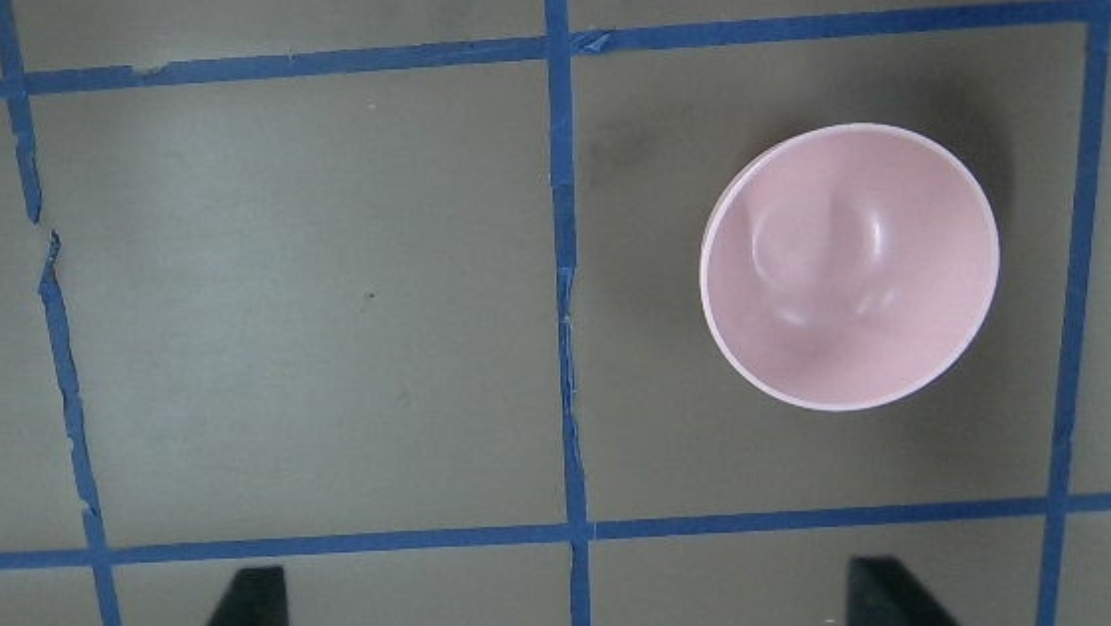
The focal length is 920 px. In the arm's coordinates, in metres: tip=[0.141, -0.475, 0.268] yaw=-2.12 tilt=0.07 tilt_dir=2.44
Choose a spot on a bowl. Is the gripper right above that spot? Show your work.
Bowl: at (852, 244)
Spot straight below the gripper: (529, 277)
Error right in the picture ≈ 0.146 m
Error up in the picture ≈ 0.013 m
Picture right, in the arm's axes = (cos(yaw), sin(yaw)) = (cos(-2.12), sin(-2.12)) = (-0.522, -0.853)
Picture up, in the arm's axes = (-sin(yaw), cos(yaw)) = (0.853, -0.522)
Move = error right × picture right + error up × picture up = 0.146 × (-0.522, -0.853) + 0.013 × (0.853, -0.522) = (-0.065, -0.131) m
New position = tip + move = (0.141, -0.475) + (-0.065, -0.131) = (0.076, -0.606) m
Distance to move = √((-0.065)² + (-0.131)²) = 0.146 m
Lined up (within 0.02 m)? 0.146 ≥ 0.02, so no
